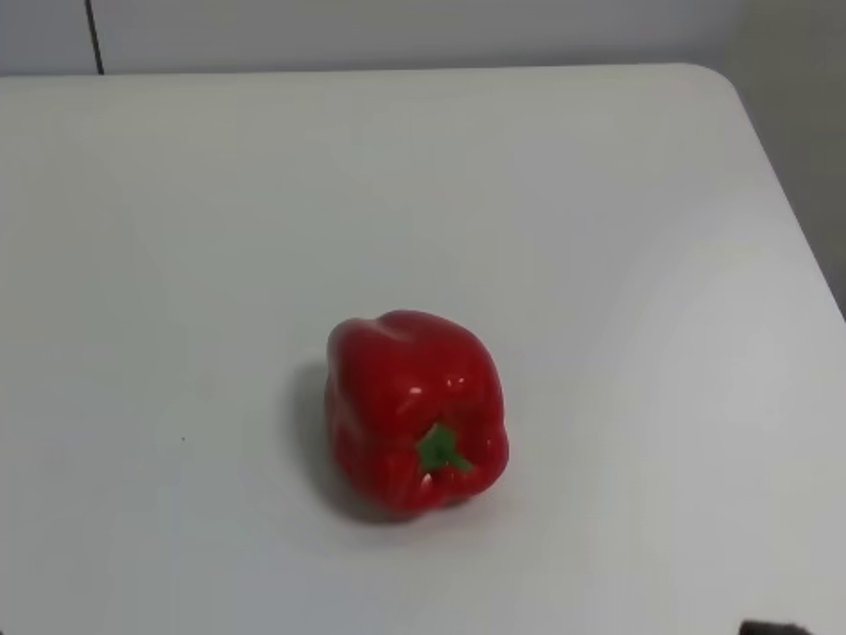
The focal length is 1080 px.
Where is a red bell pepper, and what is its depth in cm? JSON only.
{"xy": [413, 402], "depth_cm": 42.9}
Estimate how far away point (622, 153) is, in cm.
63.0
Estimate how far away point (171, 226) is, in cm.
59.1
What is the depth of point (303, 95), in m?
0.669
